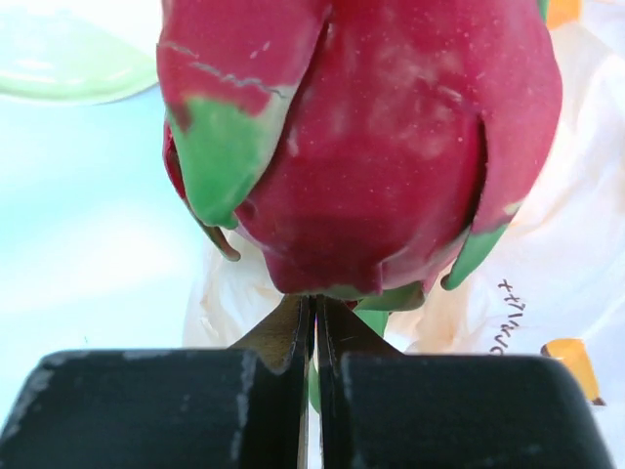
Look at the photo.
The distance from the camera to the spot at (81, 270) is 27.4 cm.
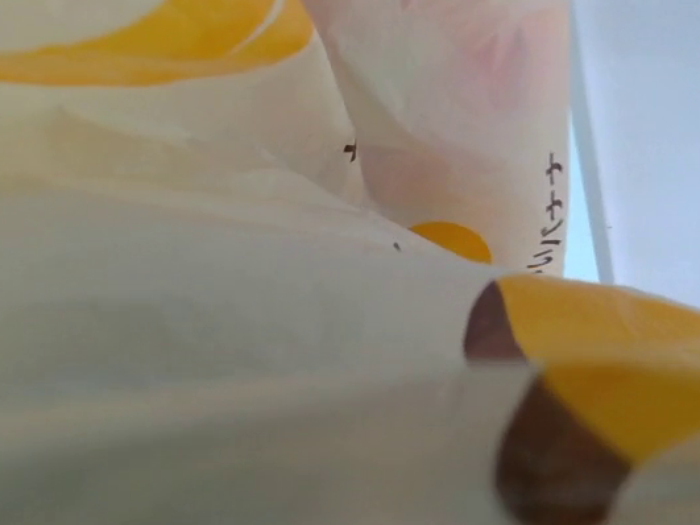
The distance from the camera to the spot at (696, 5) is 24.9 cm.
